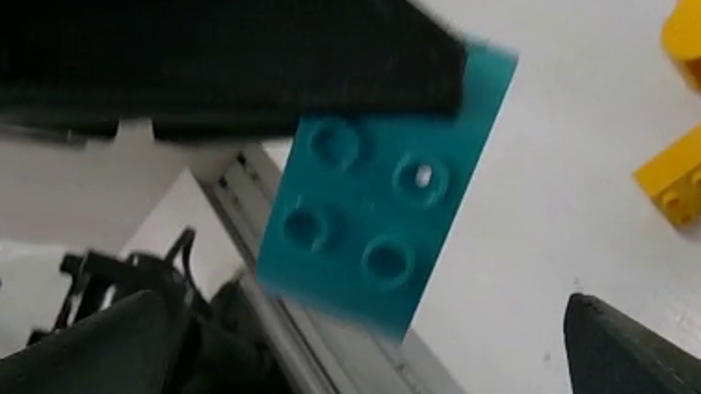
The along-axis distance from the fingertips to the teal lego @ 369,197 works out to 0.7 cm.
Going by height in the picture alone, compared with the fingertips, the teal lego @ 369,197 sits higher.
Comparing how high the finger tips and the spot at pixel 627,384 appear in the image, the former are higher.
